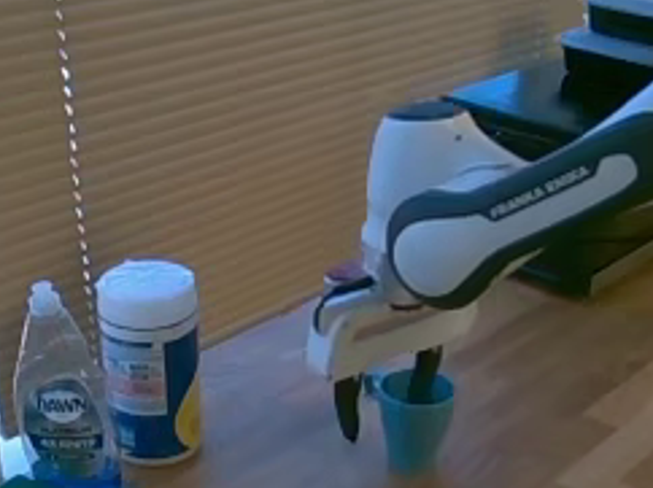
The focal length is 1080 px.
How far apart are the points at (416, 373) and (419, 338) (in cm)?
6.6
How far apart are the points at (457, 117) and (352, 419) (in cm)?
32.0
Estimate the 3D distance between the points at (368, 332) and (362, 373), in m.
0.05
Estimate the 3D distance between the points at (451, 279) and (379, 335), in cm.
19.1
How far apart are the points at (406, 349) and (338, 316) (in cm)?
10.8
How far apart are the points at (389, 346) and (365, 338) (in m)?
0.04
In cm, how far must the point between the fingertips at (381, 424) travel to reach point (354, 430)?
5.2
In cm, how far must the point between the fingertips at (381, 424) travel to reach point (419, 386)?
5.6
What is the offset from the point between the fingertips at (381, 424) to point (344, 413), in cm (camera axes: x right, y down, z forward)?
-4.4, -1.2, -4.0
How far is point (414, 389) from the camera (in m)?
1.15
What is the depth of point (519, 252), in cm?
82.9
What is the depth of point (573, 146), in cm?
78.1
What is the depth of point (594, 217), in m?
0.79
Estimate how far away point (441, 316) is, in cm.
108.6
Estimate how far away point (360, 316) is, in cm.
101.7
